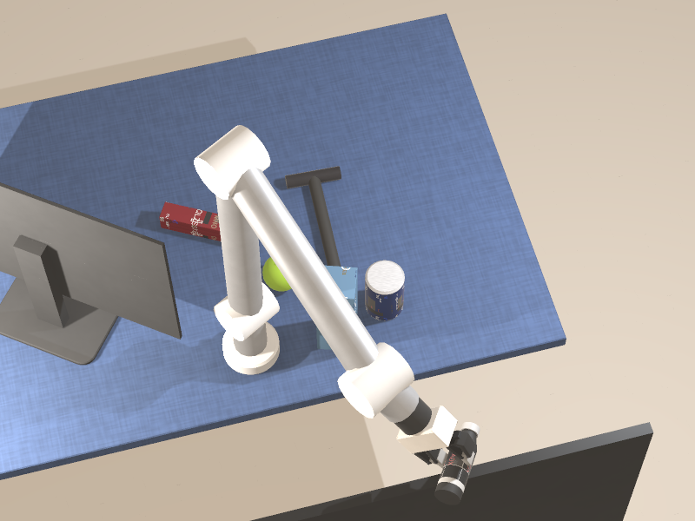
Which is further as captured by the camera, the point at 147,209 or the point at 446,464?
the point at 147,209

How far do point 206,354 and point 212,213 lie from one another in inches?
11.51

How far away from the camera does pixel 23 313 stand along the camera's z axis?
129.51 inches

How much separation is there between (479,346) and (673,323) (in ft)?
3.992

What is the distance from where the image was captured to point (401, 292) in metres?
3.224

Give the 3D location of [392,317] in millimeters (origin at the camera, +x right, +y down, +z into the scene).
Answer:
(85, 108, 3278)

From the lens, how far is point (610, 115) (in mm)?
4657

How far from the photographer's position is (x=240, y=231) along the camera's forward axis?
110.97 inches

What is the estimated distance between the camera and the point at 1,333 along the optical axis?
3270 millimetres

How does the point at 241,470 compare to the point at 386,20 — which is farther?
the point at 386,20

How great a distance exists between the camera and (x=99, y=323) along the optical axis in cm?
327.8

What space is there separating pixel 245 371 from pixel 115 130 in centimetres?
62.5

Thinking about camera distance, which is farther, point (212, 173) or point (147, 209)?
point (147, 209)

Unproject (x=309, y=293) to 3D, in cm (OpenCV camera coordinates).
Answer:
(-5.8, 5.0, 265.4)

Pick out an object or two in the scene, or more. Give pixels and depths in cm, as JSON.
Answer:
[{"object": "can", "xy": [384, 290], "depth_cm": 319.5}, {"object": "monitor", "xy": [77, 278], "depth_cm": 312.0}]

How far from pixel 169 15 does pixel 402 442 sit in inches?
94.14

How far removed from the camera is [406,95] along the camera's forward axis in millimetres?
3554

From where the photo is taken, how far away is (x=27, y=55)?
4.774 metres
